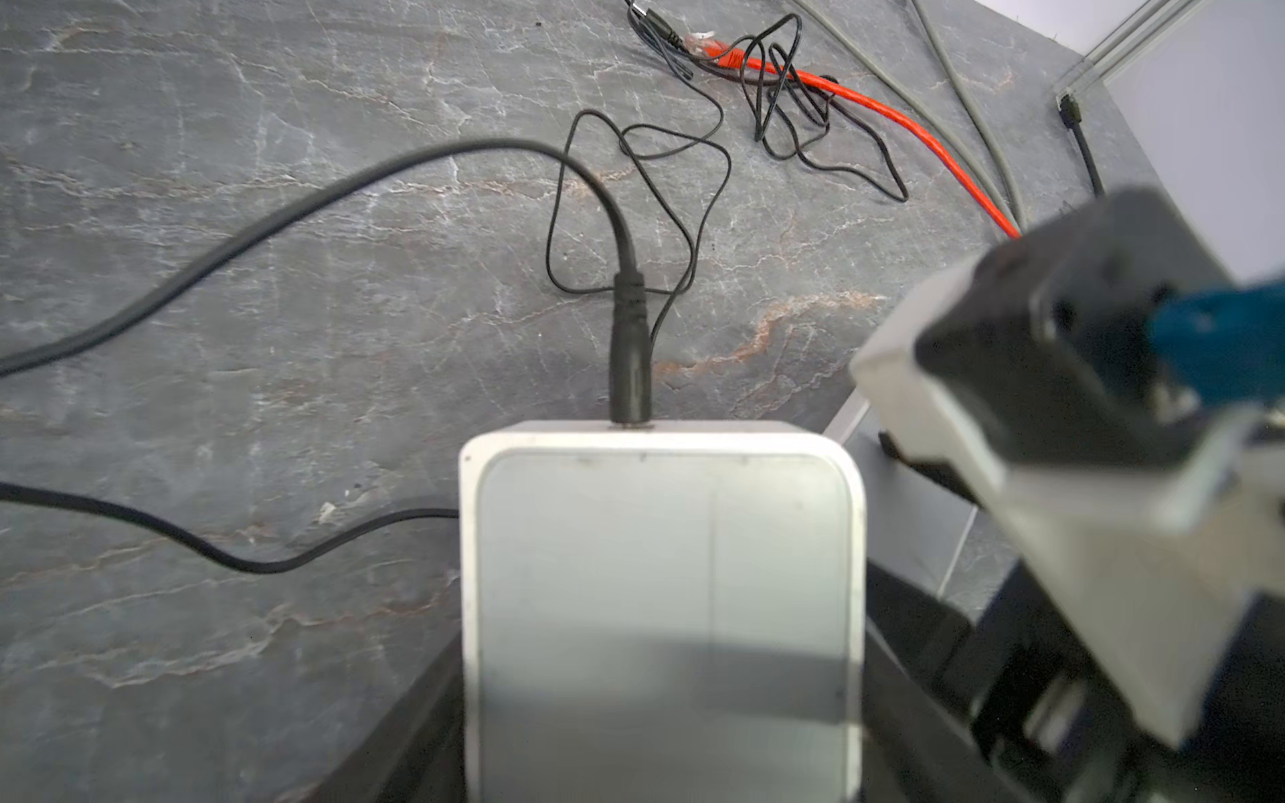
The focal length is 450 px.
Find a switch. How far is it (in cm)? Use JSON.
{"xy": [661, 556], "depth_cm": 7.6}
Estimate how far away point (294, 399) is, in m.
0.151
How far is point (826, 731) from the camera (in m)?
0.076
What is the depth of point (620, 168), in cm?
23.7
